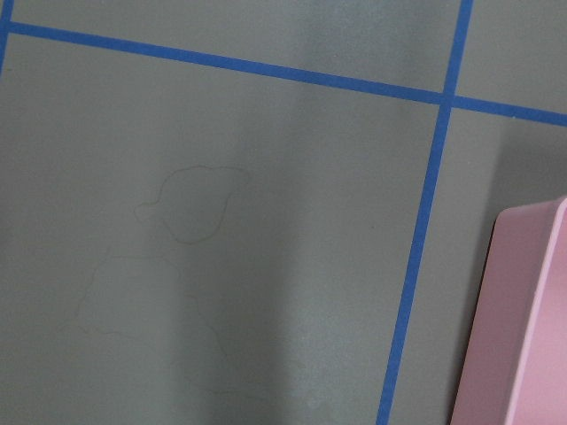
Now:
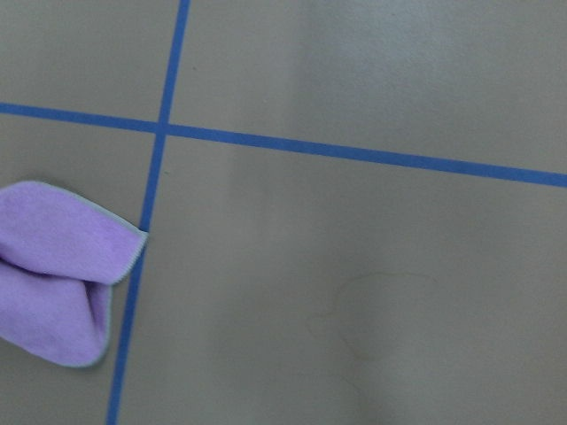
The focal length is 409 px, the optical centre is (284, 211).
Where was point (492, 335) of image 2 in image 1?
[295, 222]
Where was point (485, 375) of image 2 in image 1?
[288, 257]
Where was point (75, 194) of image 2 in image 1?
out of view
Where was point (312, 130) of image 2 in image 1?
[145, 31]
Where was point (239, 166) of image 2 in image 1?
[76, 64]
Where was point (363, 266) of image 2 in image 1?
[187, 161]
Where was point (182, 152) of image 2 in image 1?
[22, 49]
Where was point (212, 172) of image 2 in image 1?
[50, 69]
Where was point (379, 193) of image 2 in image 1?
[204, 93]
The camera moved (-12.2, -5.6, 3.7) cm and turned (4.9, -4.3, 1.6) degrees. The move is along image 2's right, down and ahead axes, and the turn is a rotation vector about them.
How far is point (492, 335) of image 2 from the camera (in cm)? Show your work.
Match in image 1: (295, 222)
Lens distortion: small
Without the rotation = (295, 222) rotated by (-4.9, 4.3, -1.6) degrees = (327, 257)
Parallax in x = 327 - 492 = -165 px
Pixels from centre = 327 - 284 = 43 px
Depth = (focal length · move right - pixels from centre · move ahead) / parallax = (409 · (-12.2) - 43 · 3.7) / (-165) = (-4989.8 - 159.1) / (-165) = -5148.9 / (-165) = 31.2 cm
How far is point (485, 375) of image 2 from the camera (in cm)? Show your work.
Match in image 1: (288, 257)
Lens distortion: small
Without the rotation = (288, 257) rotated by (-4.9, 4.3, -1.6) degrees = (321, 293)
Parallax in x = 321 - 485 = -164 px
Pixels from centre = 321 - 284 = 37 px
Depth = (focal length · move right - pixels from centre · move ahead) / parallax = (409 · (-12.2) - 37 · 3.7) / (-164) = (-4989.8 - 136.9) / (-164) = -5126.7 / (-164) = 31.3 cm
